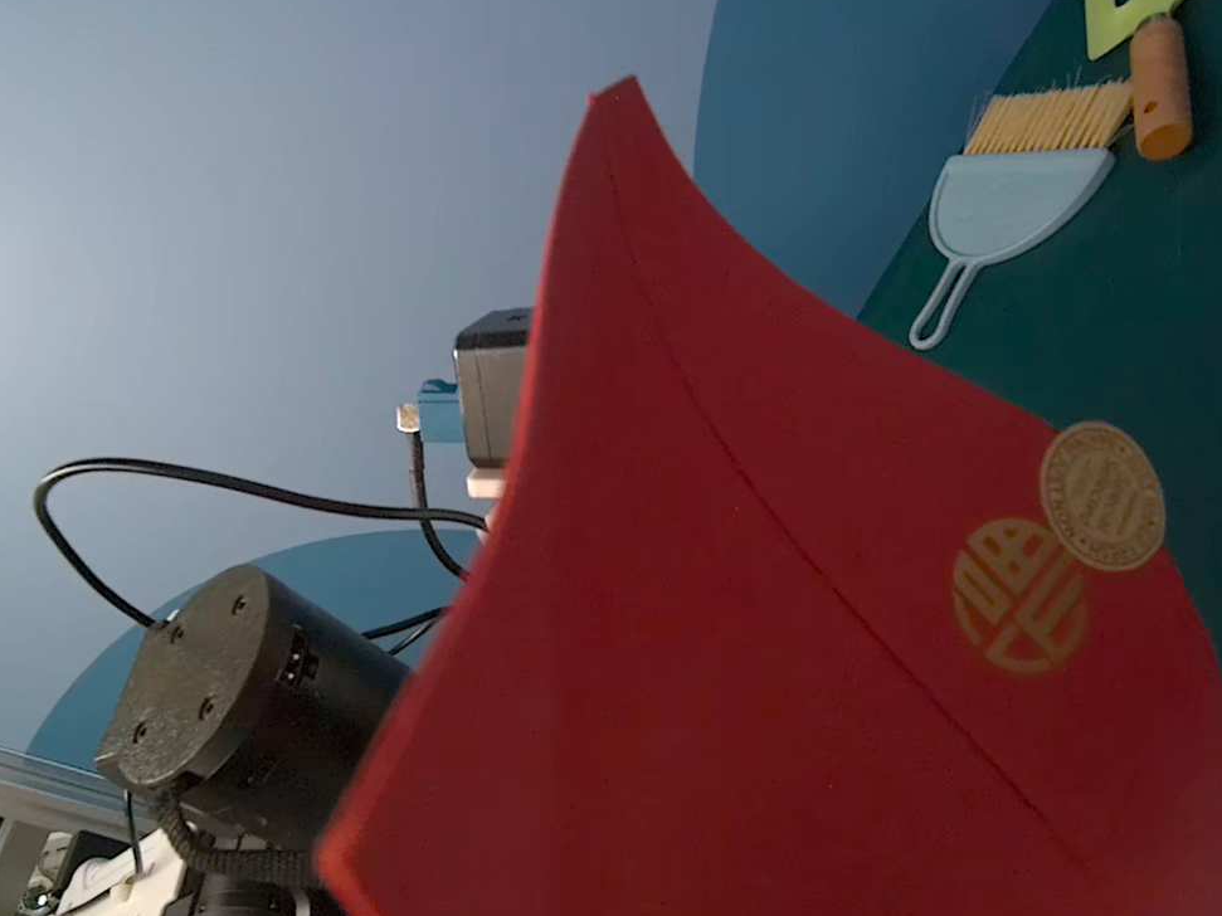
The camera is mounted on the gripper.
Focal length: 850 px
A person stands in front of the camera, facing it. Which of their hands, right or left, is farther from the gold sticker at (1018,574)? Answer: right
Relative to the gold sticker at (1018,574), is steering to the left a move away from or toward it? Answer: away from
